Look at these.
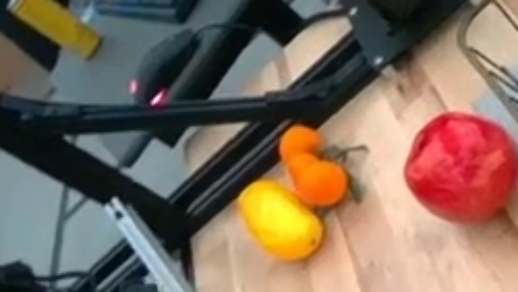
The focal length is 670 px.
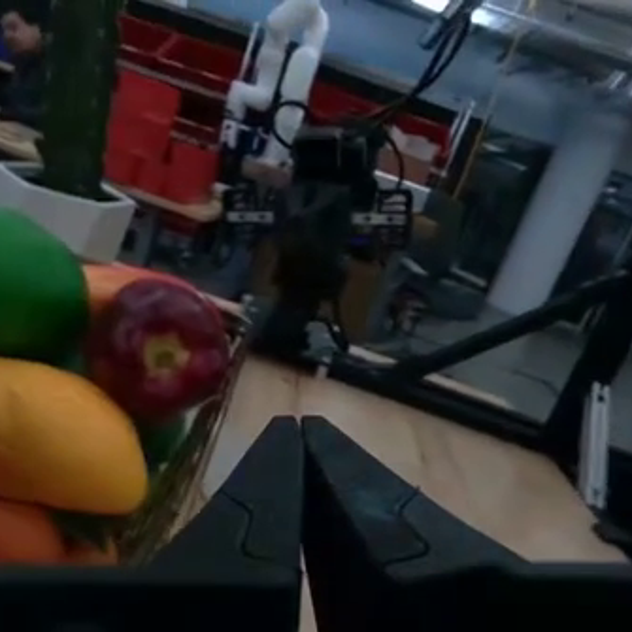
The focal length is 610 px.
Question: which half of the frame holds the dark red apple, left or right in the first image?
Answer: right

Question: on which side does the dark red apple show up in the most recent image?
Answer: left

